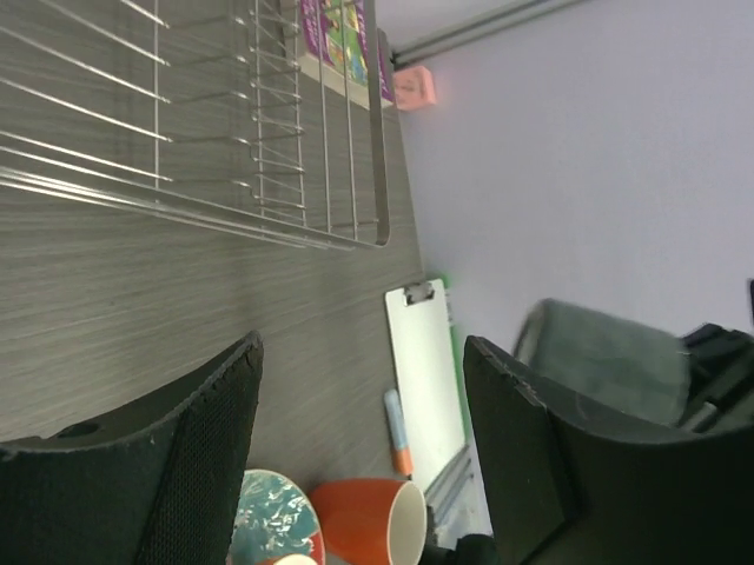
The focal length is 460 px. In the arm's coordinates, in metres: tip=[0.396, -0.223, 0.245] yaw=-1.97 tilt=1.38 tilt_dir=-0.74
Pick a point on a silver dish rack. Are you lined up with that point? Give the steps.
Silver dish rack: pixel (173, 111)
Spot straight below the gripper: (4, 377)
Error right in the image: about 0.069 m
Error up in the image: about 0.221 m
Image right, in the arm's axes = (cos(yaw), sin(yaw)) = (cos(-1.97), sin(-1.97)) = (-0.389, -0.921)
Image up, in the arm's axes = (-sin(yaw), cos(yaw)) = (0.921, -0.389)
Move = error right * image right + error up * image up = 0.069 * (-0.389, -0.921) + 0.221 * (0.921, -0.389) = (0.177, -0.150) m
Goal = tip + move = (0.396, -0.223) + (0.177, -0.150) = (0.573, -0.373) m
Distance to move = sqrt(0.177^2 + (-0.150)^2) = 0.232 m
Lined up (within 0.02 m)? 0.232 >= 0.02, so no
